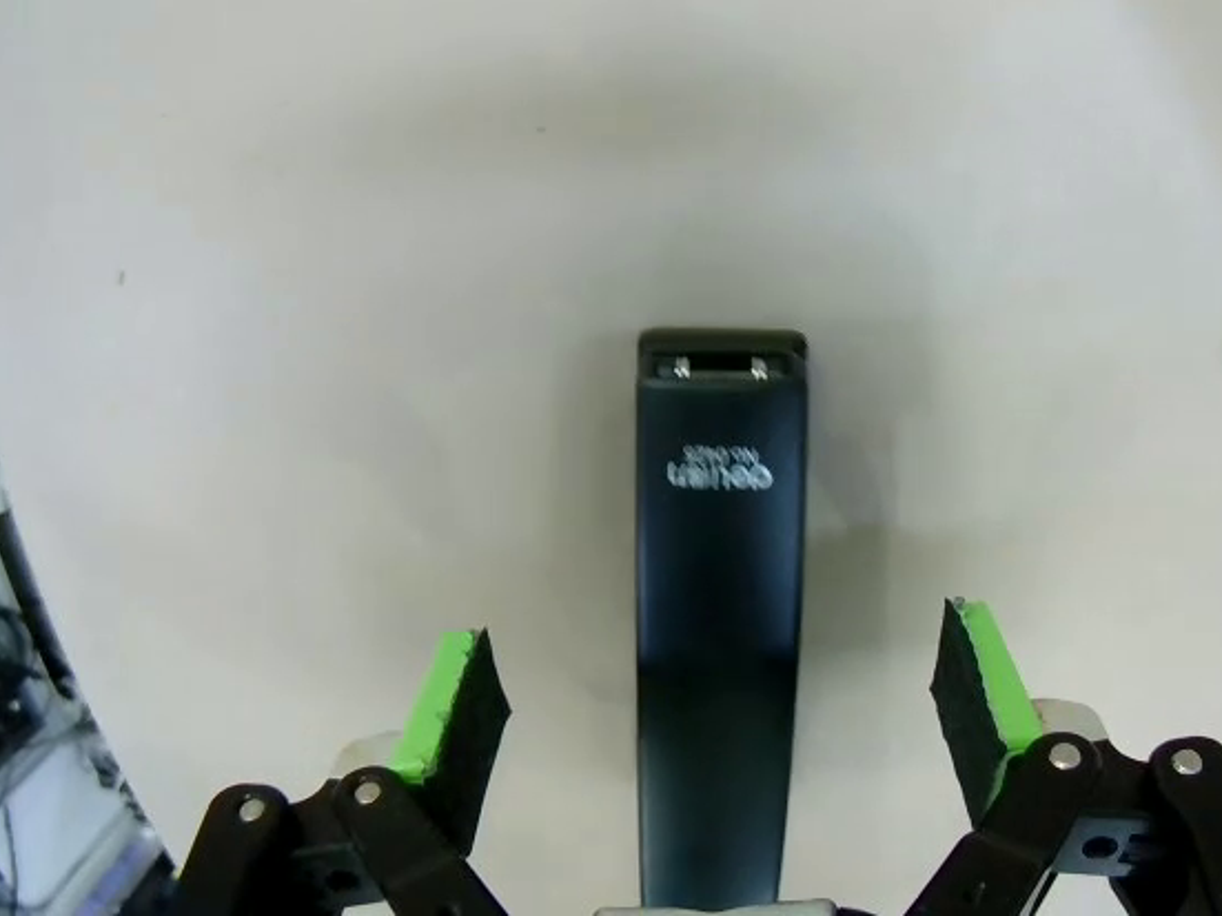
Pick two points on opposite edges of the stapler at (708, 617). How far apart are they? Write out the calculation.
True size: about 2.8 cm
Endpoints: (637, 617), (801, 617)
Size in pixels = 801 - 637 = 164 px
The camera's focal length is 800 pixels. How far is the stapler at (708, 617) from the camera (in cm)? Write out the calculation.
Depth = focal length * true size / size in pixels = 800 * 2.8 / 164 = 13.7 cm
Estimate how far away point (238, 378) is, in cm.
17.5
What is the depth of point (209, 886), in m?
0.075
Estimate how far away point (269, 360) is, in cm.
17.3
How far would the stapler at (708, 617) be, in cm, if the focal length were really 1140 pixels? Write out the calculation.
Depth = focal length * true size / size in pixels = 1140 * 2.8 / 164 = 19.5 cm
